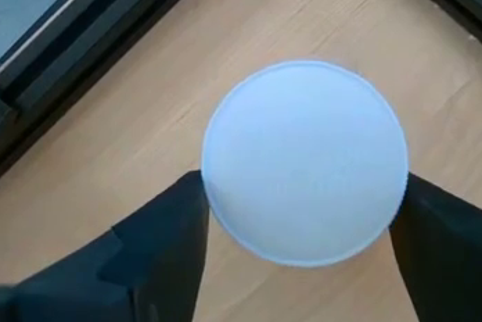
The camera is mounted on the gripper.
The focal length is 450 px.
The real width of the white cap at (306,161) is roughly 0.043m.
The range from the camera to the white cap at (306,161) is 0.094m.
